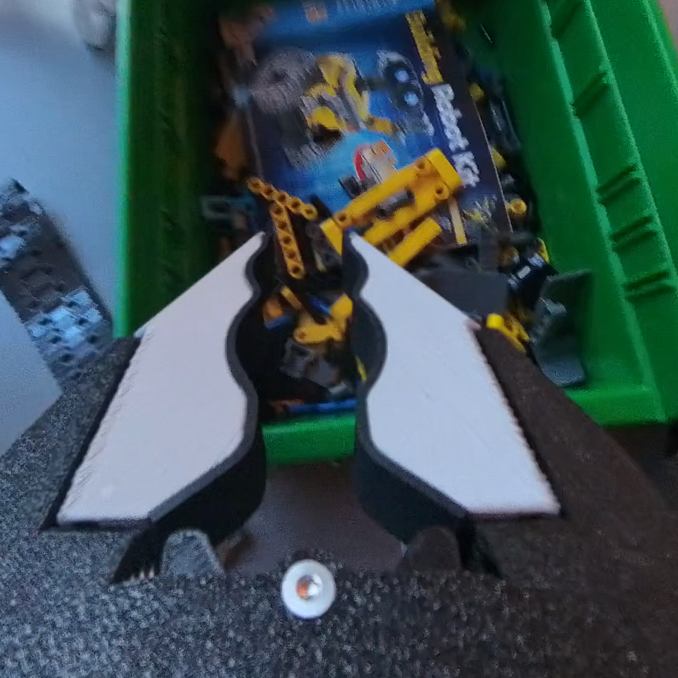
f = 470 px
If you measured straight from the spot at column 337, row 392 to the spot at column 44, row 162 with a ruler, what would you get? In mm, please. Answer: 224
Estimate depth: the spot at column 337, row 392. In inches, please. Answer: 9.1
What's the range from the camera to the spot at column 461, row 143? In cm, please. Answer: 24.4
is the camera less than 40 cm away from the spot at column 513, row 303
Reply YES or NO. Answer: YES
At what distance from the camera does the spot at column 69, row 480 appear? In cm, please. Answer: 6.7
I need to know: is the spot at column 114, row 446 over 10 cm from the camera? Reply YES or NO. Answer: NO
